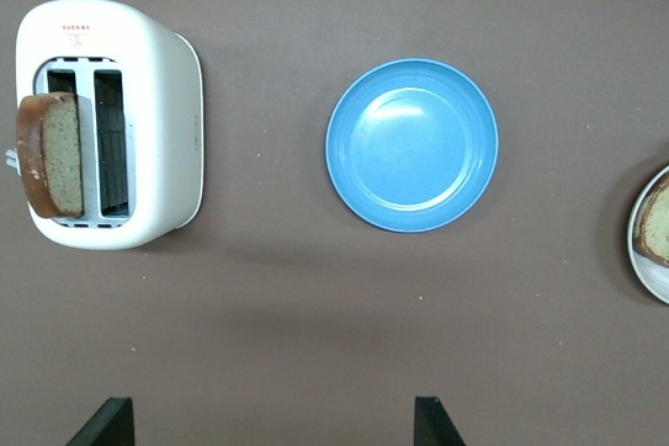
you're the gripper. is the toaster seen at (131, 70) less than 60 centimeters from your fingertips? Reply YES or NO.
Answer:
YES
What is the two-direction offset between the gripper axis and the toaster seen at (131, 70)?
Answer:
left by 14.1 centimeters, up by 17.5 centimeters
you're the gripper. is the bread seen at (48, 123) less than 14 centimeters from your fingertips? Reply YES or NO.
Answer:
NO
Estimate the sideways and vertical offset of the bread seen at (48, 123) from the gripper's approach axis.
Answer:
left by 19.3 centimeters, up by 12.5 centimeters
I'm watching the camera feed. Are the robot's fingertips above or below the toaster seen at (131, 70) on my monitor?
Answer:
below
